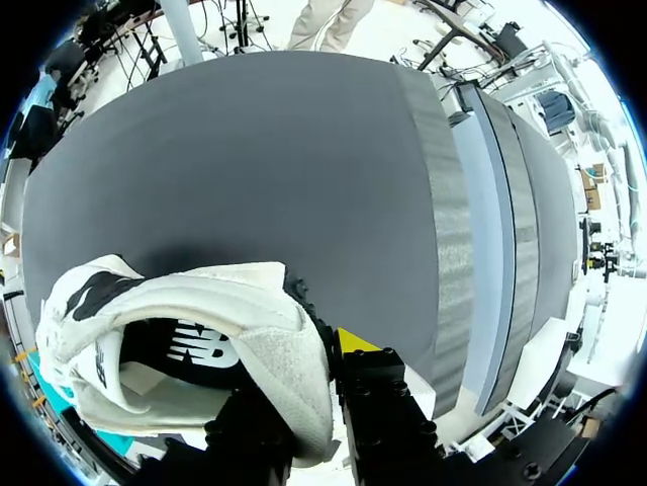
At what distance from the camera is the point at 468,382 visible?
60.2 cm

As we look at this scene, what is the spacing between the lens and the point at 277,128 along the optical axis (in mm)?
326

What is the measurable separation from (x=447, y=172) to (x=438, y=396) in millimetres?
560

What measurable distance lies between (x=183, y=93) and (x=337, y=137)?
344mm

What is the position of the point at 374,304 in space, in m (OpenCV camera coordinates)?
(0.092, 0.097, 0.356)

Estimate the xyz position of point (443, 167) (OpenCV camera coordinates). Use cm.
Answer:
(26.5, -17.6, 38.9)

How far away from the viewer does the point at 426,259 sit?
1.235 feet

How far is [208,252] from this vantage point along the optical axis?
1.006ft

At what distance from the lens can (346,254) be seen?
1.138 feet

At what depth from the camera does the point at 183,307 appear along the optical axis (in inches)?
2.55

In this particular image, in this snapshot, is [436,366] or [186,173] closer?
[186,173]

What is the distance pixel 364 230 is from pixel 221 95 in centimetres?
38.0

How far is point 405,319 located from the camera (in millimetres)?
369

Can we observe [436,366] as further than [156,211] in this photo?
Yes

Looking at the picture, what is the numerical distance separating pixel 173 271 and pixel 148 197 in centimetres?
14.5

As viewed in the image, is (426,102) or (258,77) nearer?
(258,77)

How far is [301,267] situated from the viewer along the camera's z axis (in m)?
0.334

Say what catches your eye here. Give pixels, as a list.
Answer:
- sneaker [201,323]
